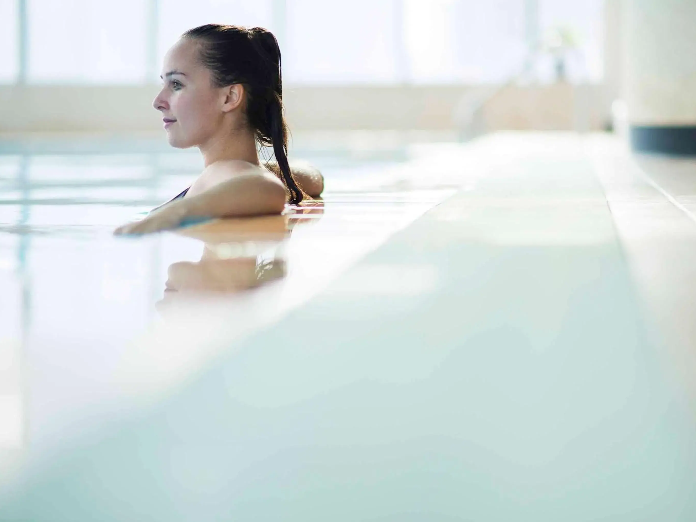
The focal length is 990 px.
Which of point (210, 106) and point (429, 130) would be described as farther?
point (429, 130)

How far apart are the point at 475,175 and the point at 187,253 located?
114 inches

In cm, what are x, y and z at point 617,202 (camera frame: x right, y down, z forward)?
(77, -17, 281)

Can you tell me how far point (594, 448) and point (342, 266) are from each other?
94cm

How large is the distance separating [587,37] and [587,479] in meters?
15.5

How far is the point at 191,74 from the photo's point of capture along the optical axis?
2.43 metres

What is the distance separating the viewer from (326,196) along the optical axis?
132 inches

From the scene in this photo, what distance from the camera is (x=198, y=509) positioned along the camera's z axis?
1.94 feet

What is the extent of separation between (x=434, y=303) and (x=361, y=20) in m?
14.6

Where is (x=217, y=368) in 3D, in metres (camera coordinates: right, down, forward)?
(-0.11, 0.09, 0.88)

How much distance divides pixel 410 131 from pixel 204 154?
12.5m

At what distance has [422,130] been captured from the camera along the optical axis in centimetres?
1528

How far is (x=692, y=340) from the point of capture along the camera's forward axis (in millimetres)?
1005

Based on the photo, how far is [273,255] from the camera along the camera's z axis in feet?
5.48

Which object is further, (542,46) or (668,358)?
(542,46)

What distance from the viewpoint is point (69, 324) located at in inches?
43.9

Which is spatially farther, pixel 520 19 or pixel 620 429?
pixel 520 19

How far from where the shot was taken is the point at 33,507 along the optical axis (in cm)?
59

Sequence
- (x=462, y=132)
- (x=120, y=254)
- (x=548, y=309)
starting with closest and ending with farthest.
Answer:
(x=548, y=309), (x=120, y=254), (x=462, y=132)

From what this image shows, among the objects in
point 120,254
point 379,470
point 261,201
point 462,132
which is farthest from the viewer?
point 462,132

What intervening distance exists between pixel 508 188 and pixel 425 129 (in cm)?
1188

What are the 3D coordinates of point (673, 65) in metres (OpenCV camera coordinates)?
(1.94, -1.17, 5.89)

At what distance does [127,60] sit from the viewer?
15469 millimetres
